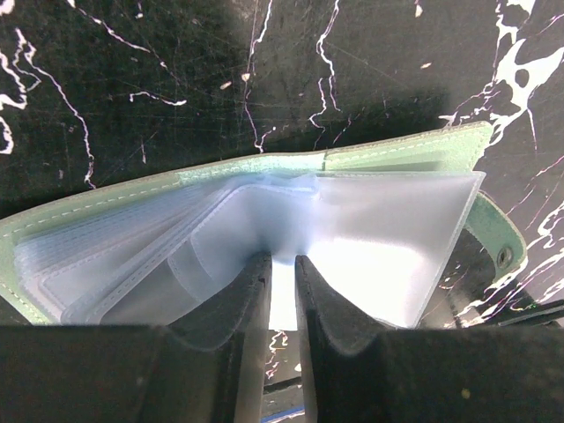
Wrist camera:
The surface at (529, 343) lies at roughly 3.2 cm from the camera.
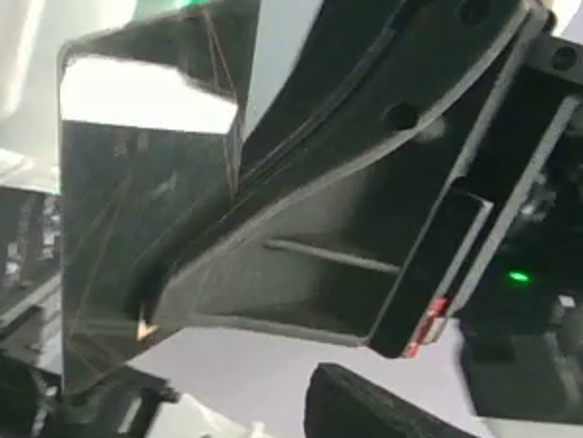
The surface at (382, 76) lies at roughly 22.7 cm from the camera.
